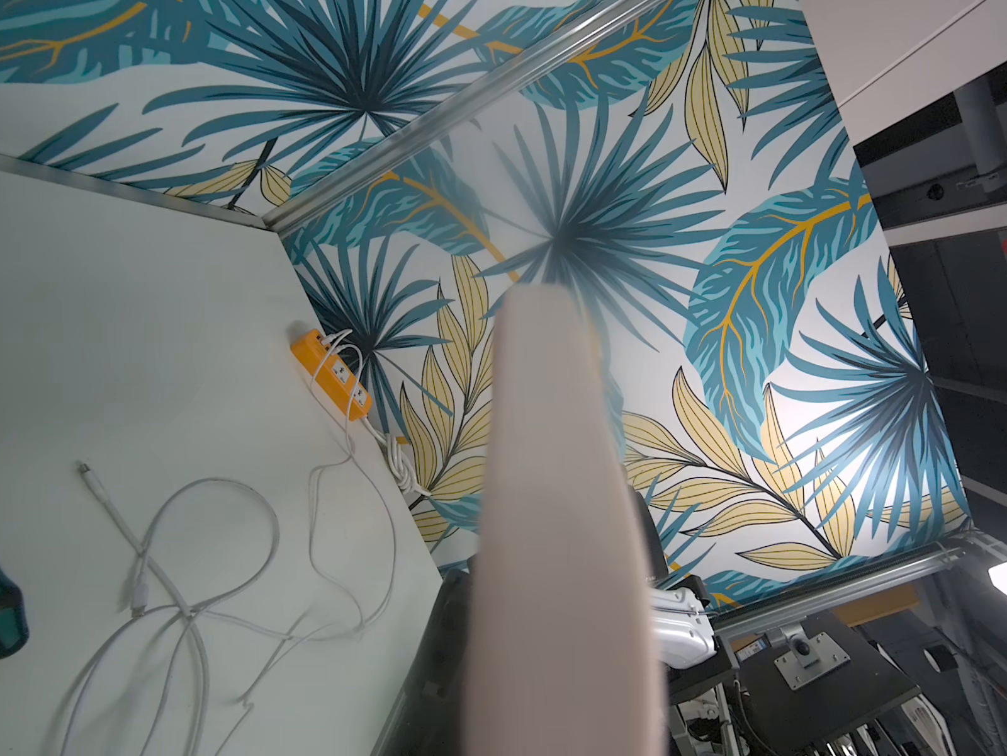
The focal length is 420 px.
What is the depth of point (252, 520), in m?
0.504
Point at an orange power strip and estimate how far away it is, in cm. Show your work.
Position in the image: (335, 379)
Edges: (302, 337), (365, 415)
Span in pixels = sqrt((365 - 302)**2 + (415 - 337)**2) = 100 px
Real span ~ 16.0 cm
Distance from the camera = focal length * real span / span in pixels = 420 * 16.0 / 100 = 67.2 cm
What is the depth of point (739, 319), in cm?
73.5
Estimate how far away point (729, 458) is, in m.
0.779
